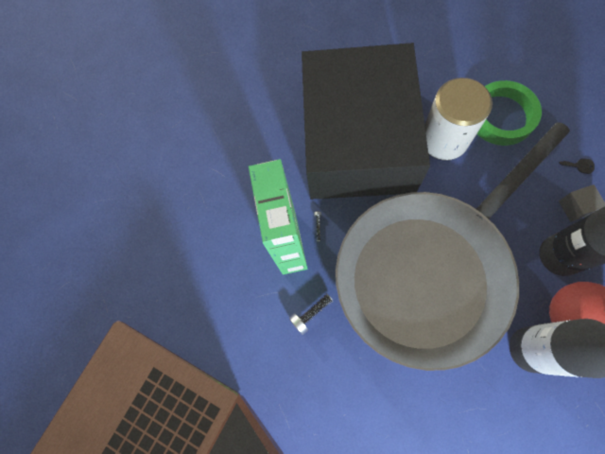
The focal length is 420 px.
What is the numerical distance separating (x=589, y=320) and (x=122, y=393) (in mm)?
579

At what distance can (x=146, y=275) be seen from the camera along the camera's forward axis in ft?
2.100

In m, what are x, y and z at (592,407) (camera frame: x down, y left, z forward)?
(0.232, -0.374, 0.546)

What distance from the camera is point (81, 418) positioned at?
0.576m

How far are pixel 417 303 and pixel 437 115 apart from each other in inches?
10.24

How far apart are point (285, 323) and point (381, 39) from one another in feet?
1.661

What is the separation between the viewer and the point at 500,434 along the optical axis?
1.786 ft

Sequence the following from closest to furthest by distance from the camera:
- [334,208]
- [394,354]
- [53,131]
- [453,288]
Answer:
[394,354], [453,288], [334,208], [53,131]

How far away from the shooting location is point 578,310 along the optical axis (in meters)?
0.516

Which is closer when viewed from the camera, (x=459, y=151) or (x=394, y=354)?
(x=394, y=354)

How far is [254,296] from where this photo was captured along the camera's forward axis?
2.031 ft

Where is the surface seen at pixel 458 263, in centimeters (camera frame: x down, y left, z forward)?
(5.2, -22.5, 60.8)

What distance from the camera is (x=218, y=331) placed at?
608 millimetres

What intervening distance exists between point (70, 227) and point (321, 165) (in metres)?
0.417

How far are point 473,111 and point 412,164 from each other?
0.108 meters

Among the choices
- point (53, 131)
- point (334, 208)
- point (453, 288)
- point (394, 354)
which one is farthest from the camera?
point (53, 131)

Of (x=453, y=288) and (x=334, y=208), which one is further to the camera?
(x=334, y=208)

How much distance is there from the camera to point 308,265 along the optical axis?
2.056 ft

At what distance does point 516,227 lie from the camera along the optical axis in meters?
0.621

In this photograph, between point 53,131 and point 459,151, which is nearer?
point 459,151

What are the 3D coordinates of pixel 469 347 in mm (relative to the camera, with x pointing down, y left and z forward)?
(157, -218, 553)

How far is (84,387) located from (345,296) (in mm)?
383

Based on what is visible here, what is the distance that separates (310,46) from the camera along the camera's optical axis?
73.9cm
